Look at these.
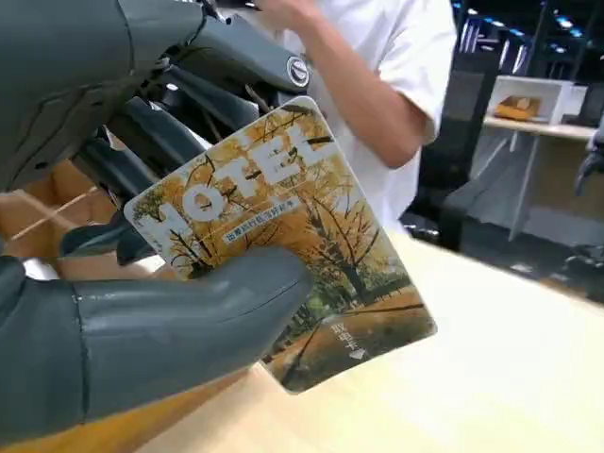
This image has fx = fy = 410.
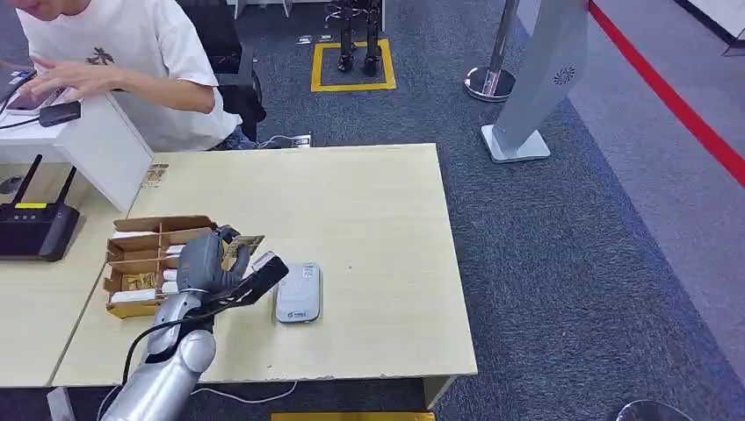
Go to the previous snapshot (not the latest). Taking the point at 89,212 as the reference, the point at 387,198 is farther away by 0.540 m.
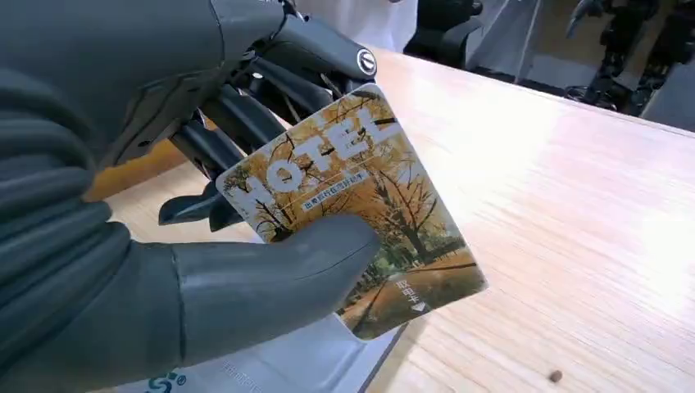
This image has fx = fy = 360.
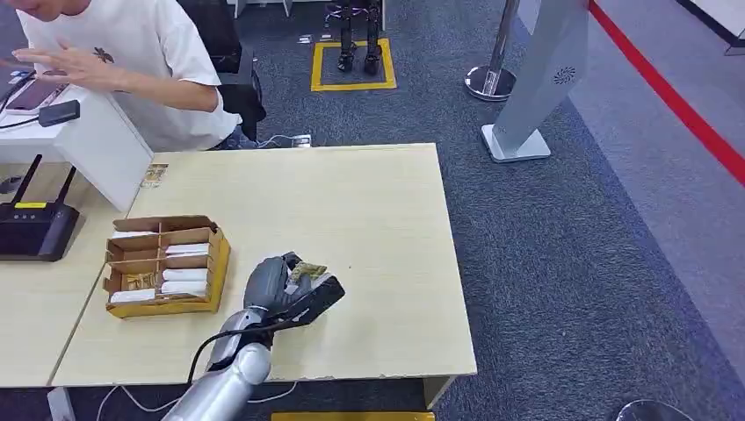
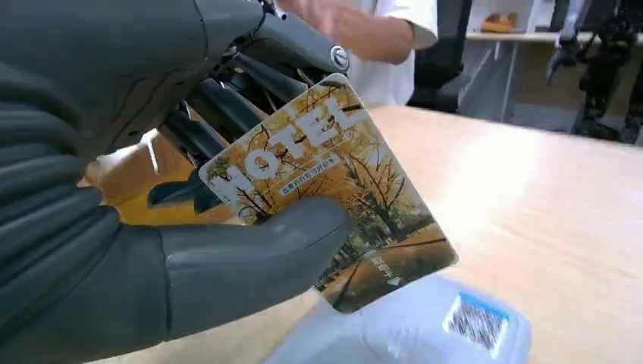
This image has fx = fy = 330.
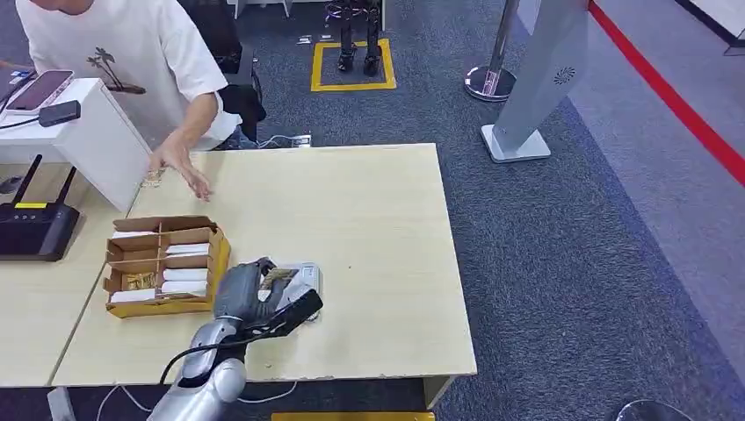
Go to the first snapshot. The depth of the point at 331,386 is 0.286 m.
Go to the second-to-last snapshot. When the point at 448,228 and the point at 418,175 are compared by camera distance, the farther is the point at 418,175.
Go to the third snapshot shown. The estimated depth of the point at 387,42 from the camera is 0.798 m.
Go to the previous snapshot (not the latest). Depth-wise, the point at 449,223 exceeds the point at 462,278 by 0.055 m.
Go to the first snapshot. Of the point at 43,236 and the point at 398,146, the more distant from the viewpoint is the point at 398,146.
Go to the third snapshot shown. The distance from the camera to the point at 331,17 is 0.716 m.
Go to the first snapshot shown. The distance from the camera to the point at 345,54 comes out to 0.621 m.
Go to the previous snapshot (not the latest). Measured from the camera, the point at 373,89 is 0.792 m away.
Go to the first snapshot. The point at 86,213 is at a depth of 0.269 m.
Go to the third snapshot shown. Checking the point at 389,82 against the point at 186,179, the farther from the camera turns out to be the point at 389,82.
